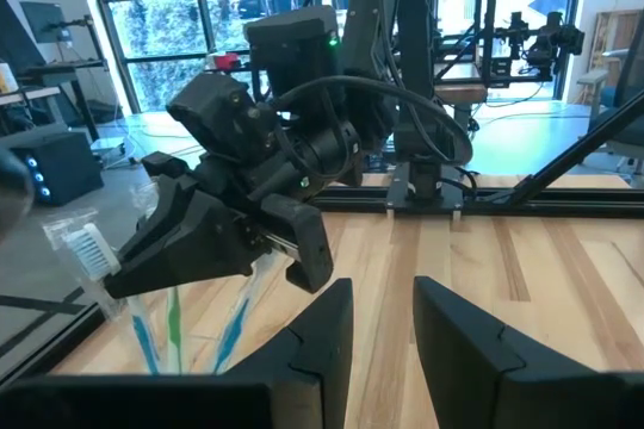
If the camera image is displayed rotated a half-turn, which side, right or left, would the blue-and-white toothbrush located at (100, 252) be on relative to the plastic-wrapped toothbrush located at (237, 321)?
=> Right.
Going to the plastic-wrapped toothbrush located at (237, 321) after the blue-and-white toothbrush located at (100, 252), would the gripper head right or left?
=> Right.
